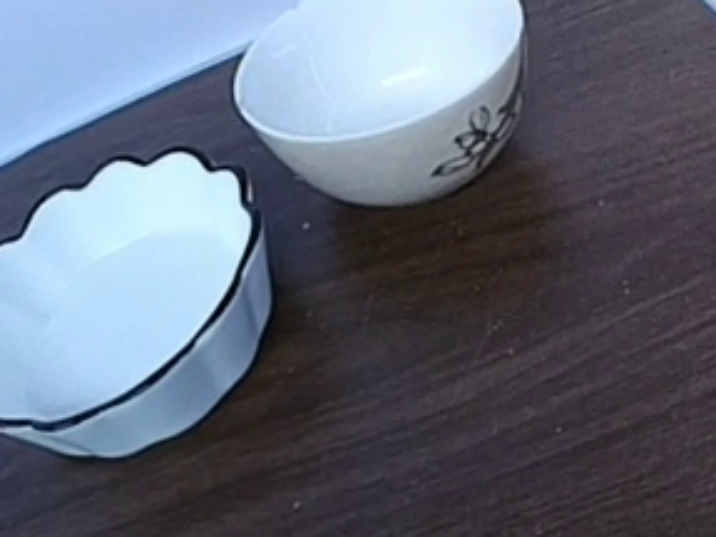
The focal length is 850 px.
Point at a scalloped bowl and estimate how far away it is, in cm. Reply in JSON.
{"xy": [118, 331], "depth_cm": 35.7}
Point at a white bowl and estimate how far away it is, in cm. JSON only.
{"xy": [384, 78], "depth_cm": 35.1}
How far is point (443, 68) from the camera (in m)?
0.341
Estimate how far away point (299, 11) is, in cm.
34.0
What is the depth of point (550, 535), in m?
0.237
